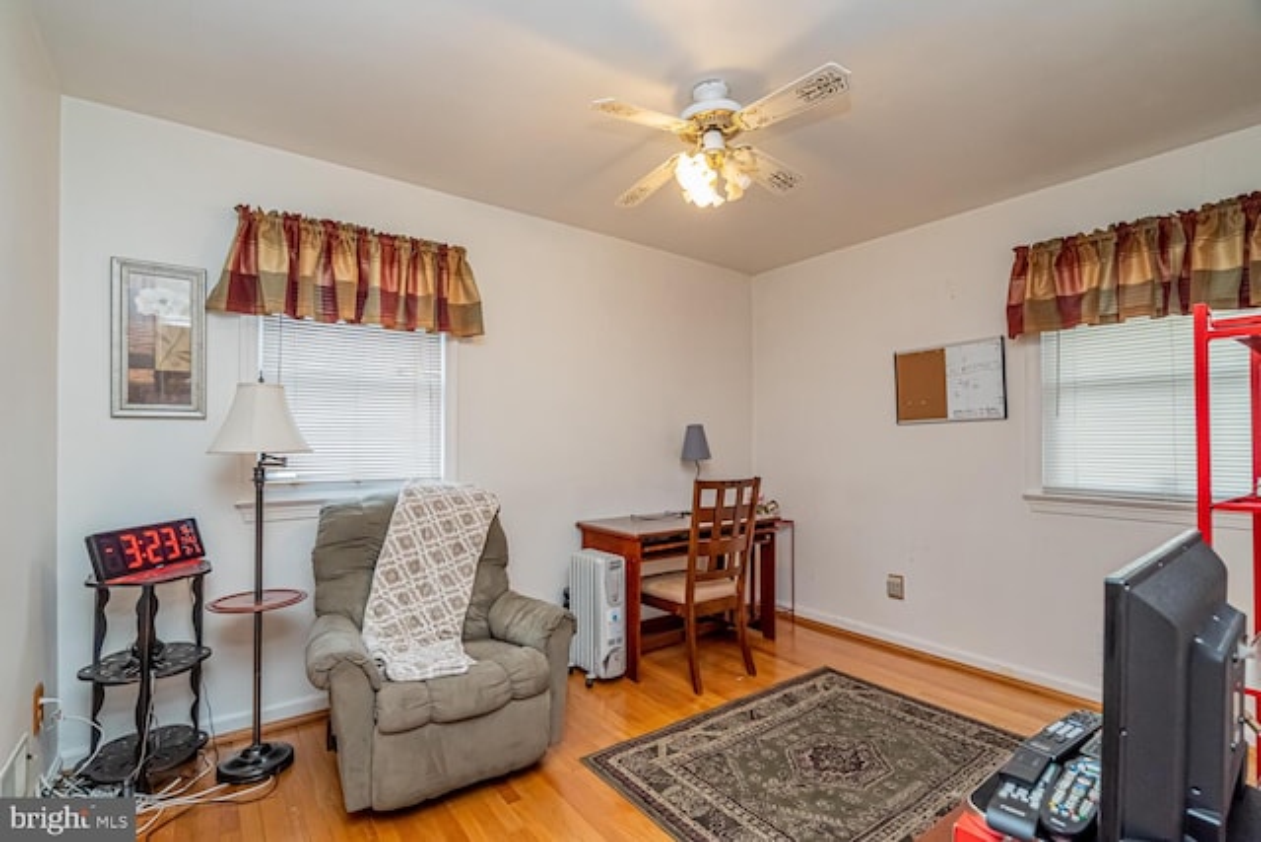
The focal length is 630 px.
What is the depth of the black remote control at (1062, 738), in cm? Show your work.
Edges: (1038, 753), (1097, 713)
Physical span across the line of sight ~ 11.2 cm
Span in the image = sqrt((1097 - 1038)**2 + (753 - 713)**2) = 71 px
Distance = focal length * physical span / span in the image = 630 * 11.2 / 71 = 99.4 cm
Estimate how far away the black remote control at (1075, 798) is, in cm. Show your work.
Edges: (1085, 755), (1063, 841)
Physical span across the line of sight ~ 11.6 cm
Span in the image = sqrt((1085 - 1063)**2 + (841 - 755)**2) = 89 px
Distance = focal length * physical span / span in the image = 630 * 11.6 / 89 = 82.1 cm
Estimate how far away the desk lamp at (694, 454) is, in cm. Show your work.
Edges: (696, 423), (696, 478)
Physical span across the line of sight ~ 35.7 cm
Span in the image = 478 - 423 = 55 px
Distance = focal length * physical span / span in the image = 630 * 35.7 / 55 = 408.9 cm
